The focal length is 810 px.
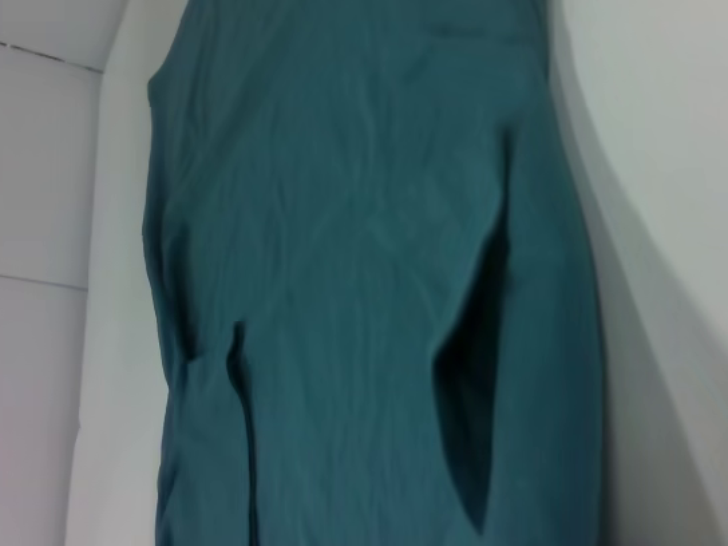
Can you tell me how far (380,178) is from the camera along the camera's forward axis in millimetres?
364

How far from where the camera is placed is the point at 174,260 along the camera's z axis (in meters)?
0.655

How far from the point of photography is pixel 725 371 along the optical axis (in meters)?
0.198

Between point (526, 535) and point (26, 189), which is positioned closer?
point (526, 535)

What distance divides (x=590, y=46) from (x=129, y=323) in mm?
638

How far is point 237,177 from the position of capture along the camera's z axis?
560mm

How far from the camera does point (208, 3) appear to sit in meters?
0.713

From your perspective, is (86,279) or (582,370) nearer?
(582,370)

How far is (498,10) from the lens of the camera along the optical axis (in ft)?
0.974

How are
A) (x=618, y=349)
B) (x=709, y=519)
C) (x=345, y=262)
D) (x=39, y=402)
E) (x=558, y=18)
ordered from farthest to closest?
(x=39, y=402) > (x=345, y=262) > (x=558, y=18) > (x=618, y=349) > (x=709, y=519)

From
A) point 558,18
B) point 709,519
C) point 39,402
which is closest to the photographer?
point 709,519

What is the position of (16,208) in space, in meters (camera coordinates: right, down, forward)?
(-0.468, -0.088, 1.095)

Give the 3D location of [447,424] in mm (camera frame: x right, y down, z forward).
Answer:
(28, 52, 278)

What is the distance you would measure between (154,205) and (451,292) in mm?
499

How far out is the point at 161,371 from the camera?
0.660m

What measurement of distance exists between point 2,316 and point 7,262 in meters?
0.077

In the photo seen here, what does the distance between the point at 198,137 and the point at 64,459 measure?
49.9 cm

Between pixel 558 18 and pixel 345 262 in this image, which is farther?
pixel 345 262

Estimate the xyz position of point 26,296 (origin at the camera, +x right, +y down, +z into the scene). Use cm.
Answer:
(-43.5, 3.0, 104.6)

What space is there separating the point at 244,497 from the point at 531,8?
0.287 meters

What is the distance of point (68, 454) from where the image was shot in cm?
97.5

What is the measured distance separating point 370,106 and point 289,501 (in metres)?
0.192

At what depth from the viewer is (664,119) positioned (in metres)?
0.226
